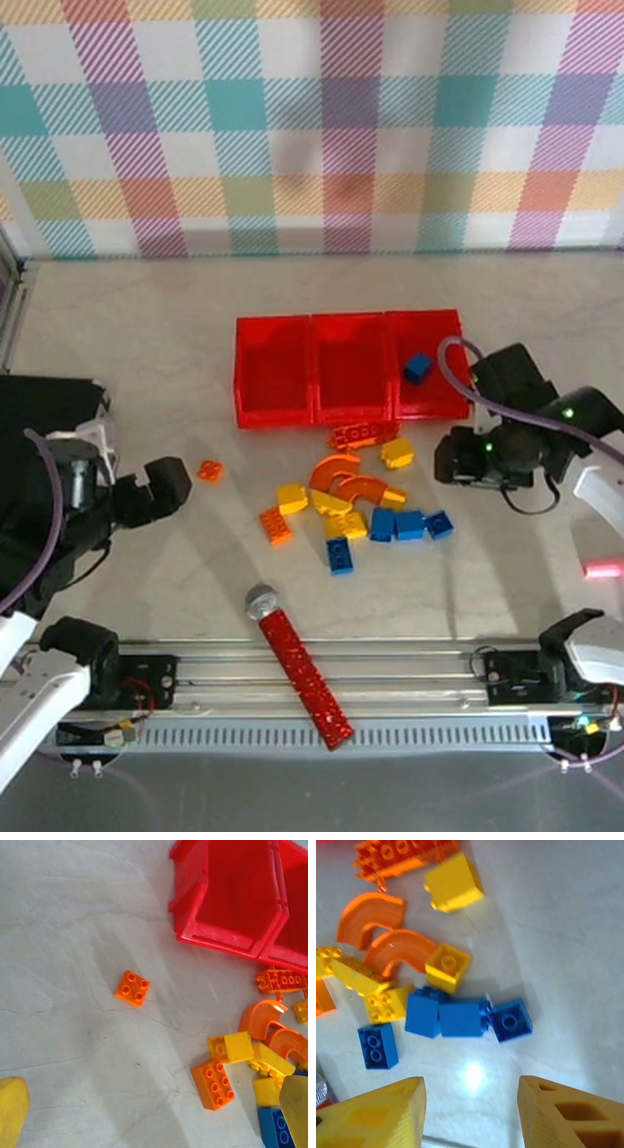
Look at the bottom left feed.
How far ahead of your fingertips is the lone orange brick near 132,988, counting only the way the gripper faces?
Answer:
approx. 7.1 inches
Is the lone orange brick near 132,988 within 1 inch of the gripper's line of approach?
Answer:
nope
